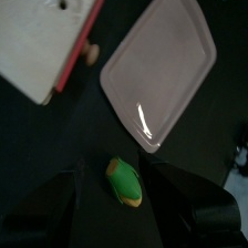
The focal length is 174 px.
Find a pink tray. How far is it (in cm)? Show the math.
Pixel: (166, 70)
Edges: (122, 40), (196, 90)
Size in pixels = sqrt((196 - 122)^2 + (90 - 40)^2) = 89 px
Real size ≈ 16.0 cm
Distance = focal length * real size / size in pixels = 174 * 16.0 / 89 = 31.3 cm
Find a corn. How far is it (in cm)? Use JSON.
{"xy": [123, 183], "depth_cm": 27.1}
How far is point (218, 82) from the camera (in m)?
0.347
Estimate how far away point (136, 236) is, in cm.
32.2
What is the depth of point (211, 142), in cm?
35.6
